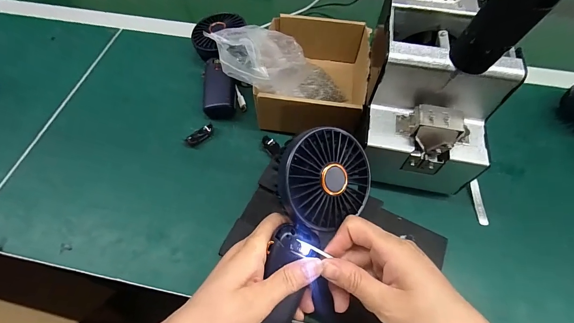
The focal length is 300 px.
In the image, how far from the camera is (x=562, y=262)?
0.34m

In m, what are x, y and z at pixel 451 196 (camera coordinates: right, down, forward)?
(0.204, 0.044, 0.374)

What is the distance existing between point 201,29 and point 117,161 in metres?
0.25

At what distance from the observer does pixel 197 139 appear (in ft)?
1.30

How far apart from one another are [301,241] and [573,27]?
1259mm

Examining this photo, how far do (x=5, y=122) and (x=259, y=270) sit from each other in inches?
17.71

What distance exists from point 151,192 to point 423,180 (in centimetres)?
33.9

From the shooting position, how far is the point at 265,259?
0.23m

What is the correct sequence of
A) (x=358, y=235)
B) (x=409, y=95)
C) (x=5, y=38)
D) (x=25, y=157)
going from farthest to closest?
1. (x=5, y=38)
2. (x=25, y=157)
3. (x=409, y=95)
4. (x=358, y=235)

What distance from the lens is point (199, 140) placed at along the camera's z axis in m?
0.40

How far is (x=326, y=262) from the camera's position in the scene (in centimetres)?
23.1

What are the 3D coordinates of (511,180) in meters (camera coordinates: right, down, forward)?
(0.282, 0.024, 0.380)

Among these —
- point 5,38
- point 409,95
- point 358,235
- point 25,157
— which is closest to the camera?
point 358,235

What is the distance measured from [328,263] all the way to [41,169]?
39.4 centimetres

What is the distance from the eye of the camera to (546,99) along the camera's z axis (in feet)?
1.46

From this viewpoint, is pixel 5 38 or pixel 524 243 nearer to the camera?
pixel 524 243

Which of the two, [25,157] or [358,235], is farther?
[25,157]

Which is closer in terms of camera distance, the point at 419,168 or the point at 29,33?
the point at 419,168

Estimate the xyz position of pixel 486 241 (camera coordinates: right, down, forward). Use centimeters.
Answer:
(23.1, 9.2, 34.8)

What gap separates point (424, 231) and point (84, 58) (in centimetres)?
59.0

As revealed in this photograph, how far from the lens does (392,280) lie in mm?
220

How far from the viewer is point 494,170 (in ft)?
1.25

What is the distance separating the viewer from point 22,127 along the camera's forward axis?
408mm
